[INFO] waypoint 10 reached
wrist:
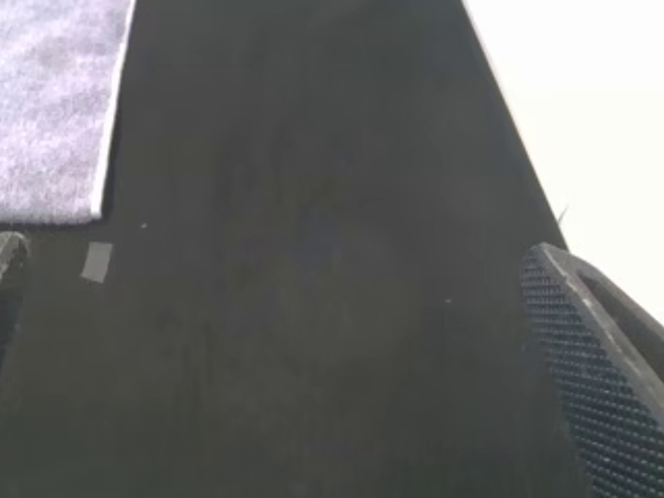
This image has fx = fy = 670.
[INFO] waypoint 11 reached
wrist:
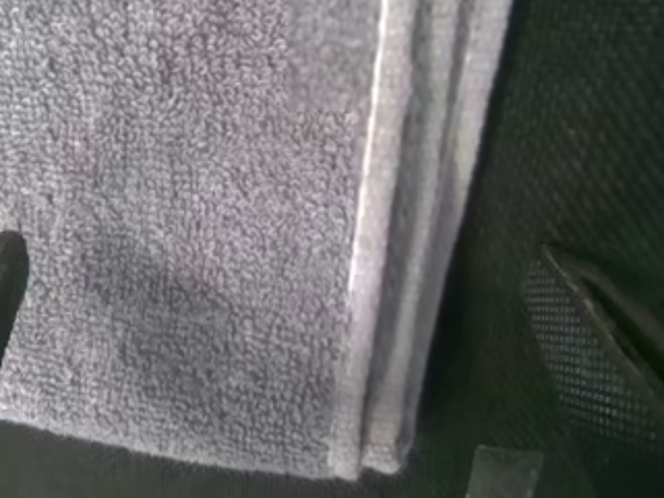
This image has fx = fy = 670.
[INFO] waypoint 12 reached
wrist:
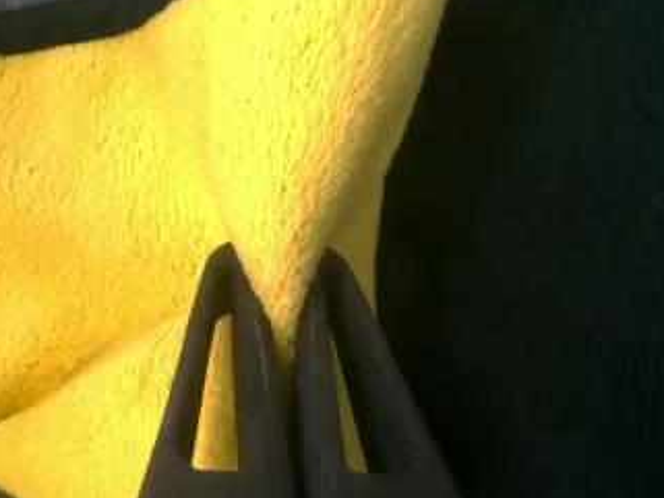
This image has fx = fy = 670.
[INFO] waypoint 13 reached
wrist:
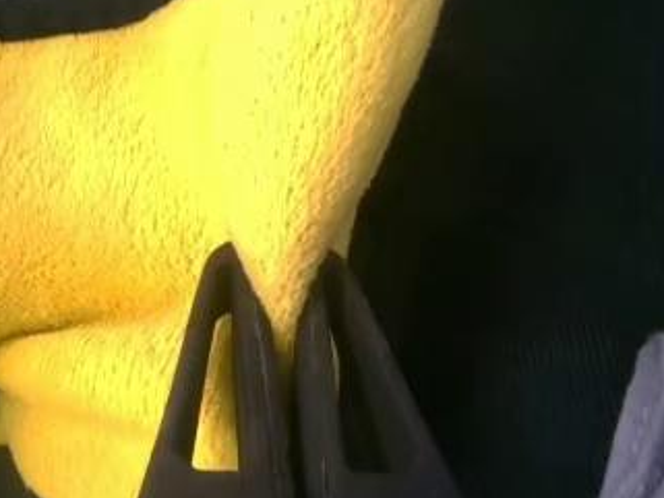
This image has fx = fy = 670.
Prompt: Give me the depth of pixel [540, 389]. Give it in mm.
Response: About 171 millimeters.

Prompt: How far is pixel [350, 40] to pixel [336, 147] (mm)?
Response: About 18 millimeters.

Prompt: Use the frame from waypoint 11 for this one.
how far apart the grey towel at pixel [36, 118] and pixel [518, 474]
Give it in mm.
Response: About 130 millimeters.

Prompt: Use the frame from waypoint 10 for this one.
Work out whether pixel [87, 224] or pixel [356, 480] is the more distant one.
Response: Pixel [87, 224].

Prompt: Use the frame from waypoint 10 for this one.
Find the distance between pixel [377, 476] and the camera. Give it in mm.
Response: About 318 millimeters.

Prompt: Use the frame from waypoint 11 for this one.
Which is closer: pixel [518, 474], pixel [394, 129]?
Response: Pixel [394, 129].

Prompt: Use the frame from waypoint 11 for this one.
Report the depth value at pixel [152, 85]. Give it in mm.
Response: About 125 millimeters.

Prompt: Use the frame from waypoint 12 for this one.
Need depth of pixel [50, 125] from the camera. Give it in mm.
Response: About 142 millimeters.

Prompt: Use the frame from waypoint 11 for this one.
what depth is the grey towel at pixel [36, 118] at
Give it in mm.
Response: About 131 millimeters.

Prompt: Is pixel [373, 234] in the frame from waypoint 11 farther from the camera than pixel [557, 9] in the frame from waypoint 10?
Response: No.

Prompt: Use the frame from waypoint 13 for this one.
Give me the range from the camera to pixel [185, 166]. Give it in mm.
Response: About 132 millimeters.

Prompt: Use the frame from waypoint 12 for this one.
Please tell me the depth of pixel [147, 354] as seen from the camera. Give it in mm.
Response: About 131 millimeters.

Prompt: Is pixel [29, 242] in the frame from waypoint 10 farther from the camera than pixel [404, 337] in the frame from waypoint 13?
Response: Yes.

